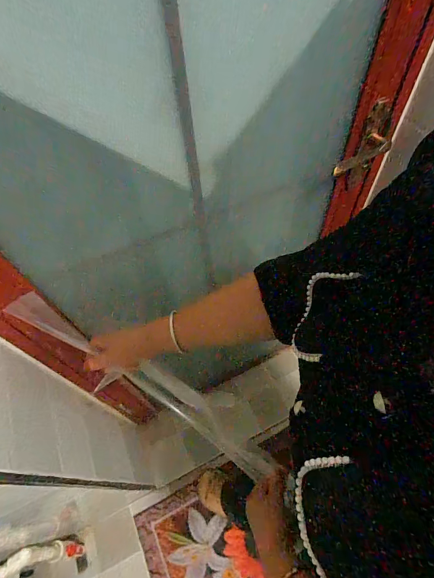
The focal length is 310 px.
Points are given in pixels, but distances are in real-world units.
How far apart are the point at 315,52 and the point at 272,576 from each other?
67.3cm

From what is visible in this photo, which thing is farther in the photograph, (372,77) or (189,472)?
(189,472)

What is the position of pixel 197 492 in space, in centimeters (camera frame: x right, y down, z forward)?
(-7.0, 74.6, 111.6)

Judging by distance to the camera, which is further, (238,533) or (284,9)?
(238,533)

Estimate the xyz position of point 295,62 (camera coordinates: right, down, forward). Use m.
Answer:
(0.109, -0.314, 0.446)

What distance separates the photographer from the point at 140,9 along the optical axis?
0.379 meters

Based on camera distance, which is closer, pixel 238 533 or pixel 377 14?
pixel 377 14

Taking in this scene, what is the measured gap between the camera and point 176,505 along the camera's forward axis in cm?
110.1

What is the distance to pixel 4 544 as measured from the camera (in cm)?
88.4

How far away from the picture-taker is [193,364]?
0.509 m

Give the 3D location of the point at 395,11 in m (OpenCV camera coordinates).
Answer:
(0.241, -0.375, 0.434)

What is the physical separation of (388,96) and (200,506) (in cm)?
129.0

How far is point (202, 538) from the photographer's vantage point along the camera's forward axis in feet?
3.426

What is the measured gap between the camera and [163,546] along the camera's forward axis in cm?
104.0

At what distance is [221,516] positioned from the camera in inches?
42.25

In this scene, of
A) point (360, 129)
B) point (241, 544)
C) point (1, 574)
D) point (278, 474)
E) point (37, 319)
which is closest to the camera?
point (278, 474)

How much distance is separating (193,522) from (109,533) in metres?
0.298

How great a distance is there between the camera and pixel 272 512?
15.75 inches

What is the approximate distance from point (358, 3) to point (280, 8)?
0.123 metres

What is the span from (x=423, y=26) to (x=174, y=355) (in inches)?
24.10

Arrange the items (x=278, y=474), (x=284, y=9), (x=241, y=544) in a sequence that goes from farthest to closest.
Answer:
1. (x=241, y=544)
2. (x=278, y=474)
3. (x=284, y=9)

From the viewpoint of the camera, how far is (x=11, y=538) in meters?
0.885

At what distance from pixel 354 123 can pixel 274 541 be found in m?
0.648
